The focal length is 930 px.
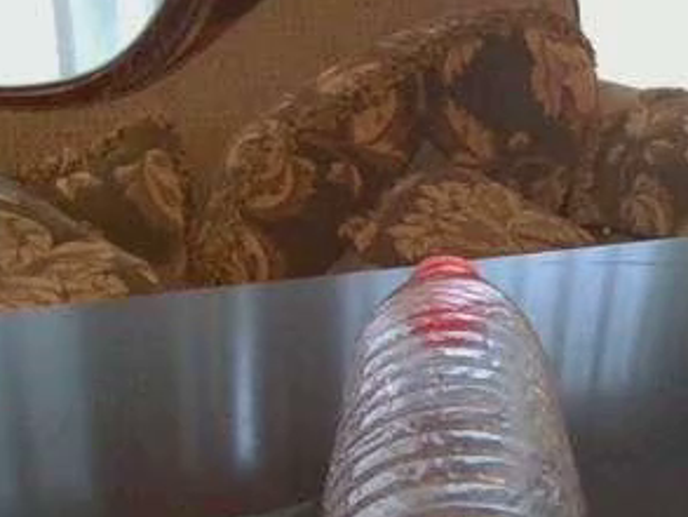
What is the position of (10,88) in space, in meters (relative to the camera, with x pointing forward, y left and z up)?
(1.546, 0.516, 0.265)

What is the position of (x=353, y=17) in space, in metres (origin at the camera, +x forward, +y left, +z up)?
(1.649, -0.021, 0.418)

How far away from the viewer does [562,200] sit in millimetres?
1612

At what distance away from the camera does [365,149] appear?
1.49 metres

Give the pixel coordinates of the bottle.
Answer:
[456,426]

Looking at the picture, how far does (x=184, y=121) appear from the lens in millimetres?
1542

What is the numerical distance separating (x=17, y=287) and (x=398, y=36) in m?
0.74

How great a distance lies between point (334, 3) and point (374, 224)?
1.510 feet

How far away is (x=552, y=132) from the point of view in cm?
157.7

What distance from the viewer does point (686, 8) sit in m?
2.73

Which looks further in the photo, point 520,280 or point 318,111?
point 318,111

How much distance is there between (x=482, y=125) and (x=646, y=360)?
120.0 cm

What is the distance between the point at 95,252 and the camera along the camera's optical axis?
4.175 ft

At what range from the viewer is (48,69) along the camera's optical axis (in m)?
2.14

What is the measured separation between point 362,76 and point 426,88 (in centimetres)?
10.4

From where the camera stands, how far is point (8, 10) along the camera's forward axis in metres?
2.09

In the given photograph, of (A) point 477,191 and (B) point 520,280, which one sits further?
(A) point 477,191
